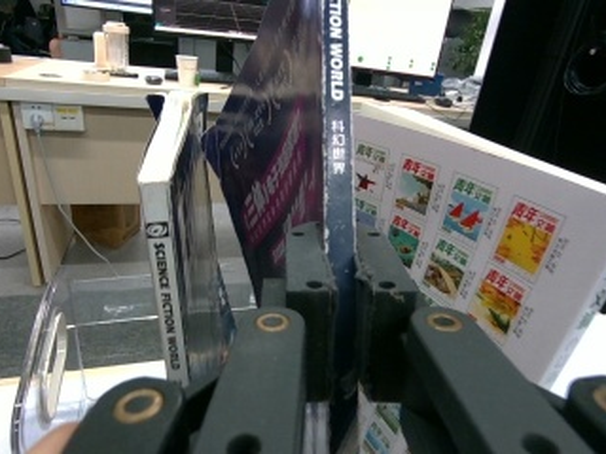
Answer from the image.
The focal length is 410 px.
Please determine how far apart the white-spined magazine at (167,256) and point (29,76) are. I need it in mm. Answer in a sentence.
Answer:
The straight-line distance between the white-spined magazine at (167,256) and point (29,76) is 1486 mm.
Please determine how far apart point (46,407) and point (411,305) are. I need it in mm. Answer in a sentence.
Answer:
The straight-line distance between point (46,407) and point (411,305) is 226 mm.
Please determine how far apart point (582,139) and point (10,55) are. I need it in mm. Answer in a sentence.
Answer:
The straight-line distance between point (582,139) and point (10,55) is 1945 mm.
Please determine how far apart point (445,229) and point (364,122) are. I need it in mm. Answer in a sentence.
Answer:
The straight-line distance between point (445,229) and point (364,122) is 79 mm.
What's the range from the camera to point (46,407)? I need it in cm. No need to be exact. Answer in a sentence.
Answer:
The distance from the camera to point (46,407) is 22 cm.
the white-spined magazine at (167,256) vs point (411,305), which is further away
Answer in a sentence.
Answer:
Between the white-spined magazine at (167,256) and point (411,305), the one lying at greater depth is the white-spined magazine at (167,256).
